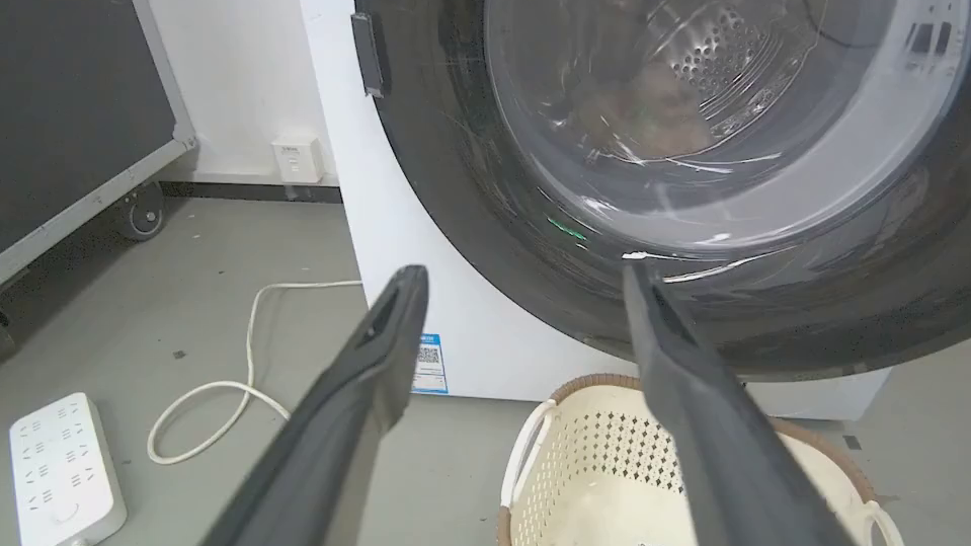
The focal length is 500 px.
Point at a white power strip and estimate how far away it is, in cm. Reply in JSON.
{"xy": [64, 474], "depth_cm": 56.8}
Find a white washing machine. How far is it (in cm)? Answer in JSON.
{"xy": [721, 86], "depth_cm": 43.6}
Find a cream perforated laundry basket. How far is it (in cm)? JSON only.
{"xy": [595, 501], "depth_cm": 56.0}
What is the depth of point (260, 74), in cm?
101.0
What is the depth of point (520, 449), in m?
0.431
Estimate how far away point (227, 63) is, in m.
1.003
